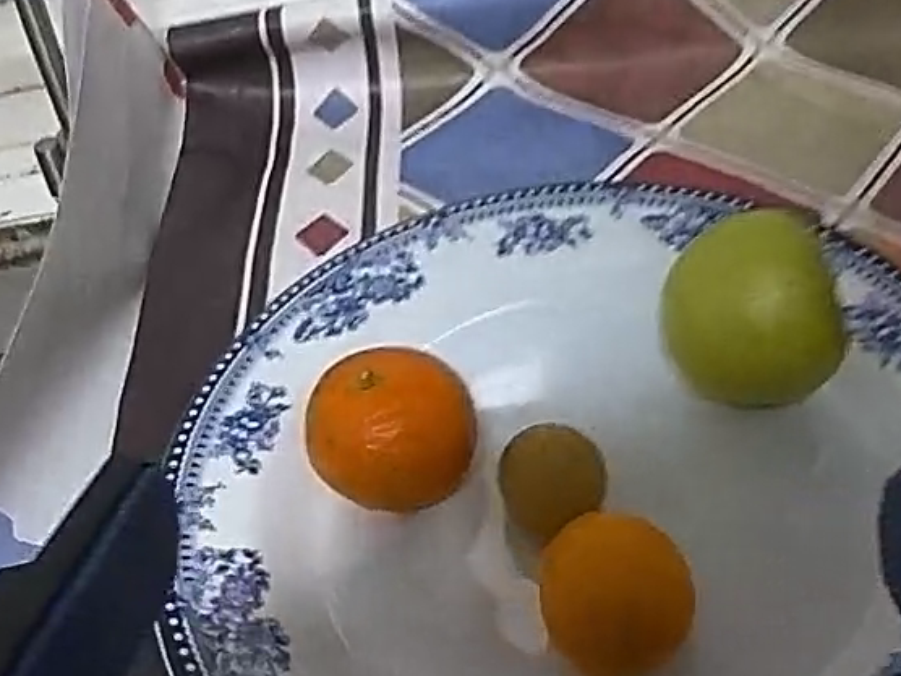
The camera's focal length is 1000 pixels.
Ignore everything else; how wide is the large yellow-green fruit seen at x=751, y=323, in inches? About 1.8 in
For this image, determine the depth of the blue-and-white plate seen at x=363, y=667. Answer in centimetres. About 20.3 cm
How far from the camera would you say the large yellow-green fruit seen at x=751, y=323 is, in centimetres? About 23.4 cm
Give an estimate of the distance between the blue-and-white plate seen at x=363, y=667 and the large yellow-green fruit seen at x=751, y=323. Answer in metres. About 0.121 m
